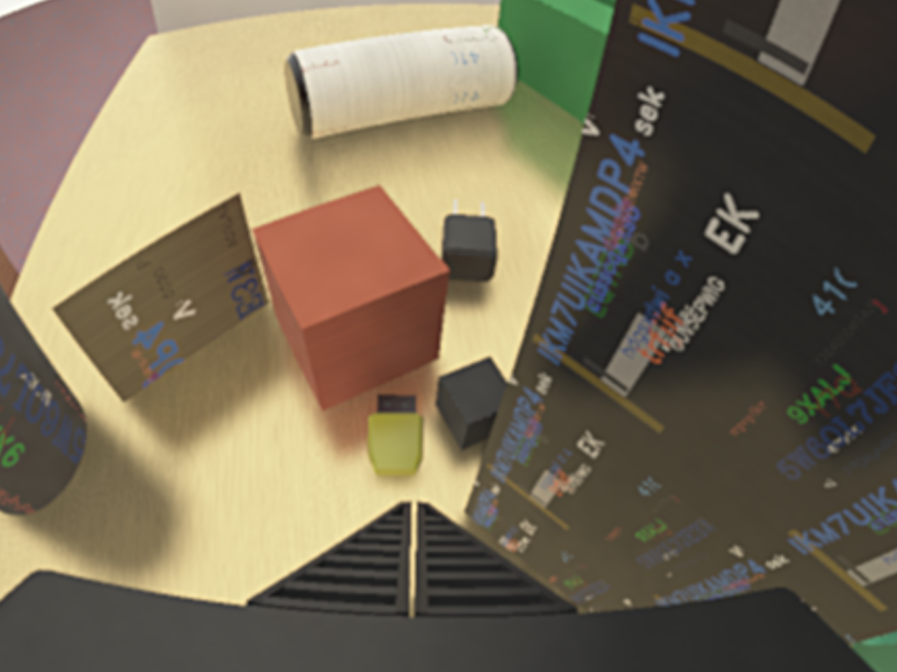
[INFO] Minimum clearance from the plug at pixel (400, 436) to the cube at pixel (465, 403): 0.3 inches
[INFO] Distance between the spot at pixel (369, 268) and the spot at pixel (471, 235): 2.8 inches
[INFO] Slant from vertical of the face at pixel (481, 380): 90 degrees
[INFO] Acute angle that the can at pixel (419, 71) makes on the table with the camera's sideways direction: 24 degrees
